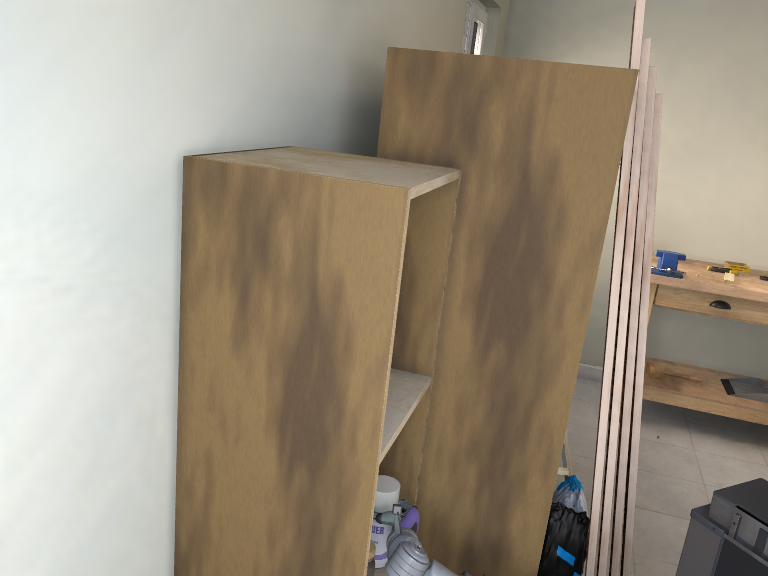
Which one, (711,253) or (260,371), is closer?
(260,371)

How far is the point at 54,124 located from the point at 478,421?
1023 millimetres

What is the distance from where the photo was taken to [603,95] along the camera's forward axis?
1245mm

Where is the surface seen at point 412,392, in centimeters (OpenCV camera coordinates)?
(5.8, 21.4, 137.5)

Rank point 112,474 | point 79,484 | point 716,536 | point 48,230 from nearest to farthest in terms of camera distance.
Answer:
point 48,230
point 79,484
point 112,474
point 716,536

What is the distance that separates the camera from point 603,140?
1.263m

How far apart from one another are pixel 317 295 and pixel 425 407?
52.9 cm

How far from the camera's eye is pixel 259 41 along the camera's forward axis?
1252 millimetres

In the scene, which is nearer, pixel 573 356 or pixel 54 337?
pixel 54 337

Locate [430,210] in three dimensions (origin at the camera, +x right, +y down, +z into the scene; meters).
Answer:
(0.095, -0.159, 1.375)

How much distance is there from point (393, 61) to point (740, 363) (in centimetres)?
356.5

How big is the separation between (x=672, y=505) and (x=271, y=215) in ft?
8.788

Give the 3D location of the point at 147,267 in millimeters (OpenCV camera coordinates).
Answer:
(-369, -32, 1047)

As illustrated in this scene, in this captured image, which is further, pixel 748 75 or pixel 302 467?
pixel 748 75

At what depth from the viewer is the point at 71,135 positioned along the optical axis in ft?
2.775

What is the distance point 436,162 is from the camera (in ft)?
4.485

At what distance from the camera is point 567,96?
126.3 centimetres

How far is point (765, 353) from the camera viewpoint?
3.996m

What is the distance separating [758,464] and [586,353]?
1.167 metres

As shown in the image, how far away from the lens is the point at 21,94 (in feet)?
2.500

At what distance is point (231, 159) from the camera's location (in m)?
1.097

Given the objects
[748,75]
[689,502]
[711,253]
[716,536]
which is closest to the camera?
[716,536]

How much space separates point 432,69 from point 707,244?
3192 millimetres
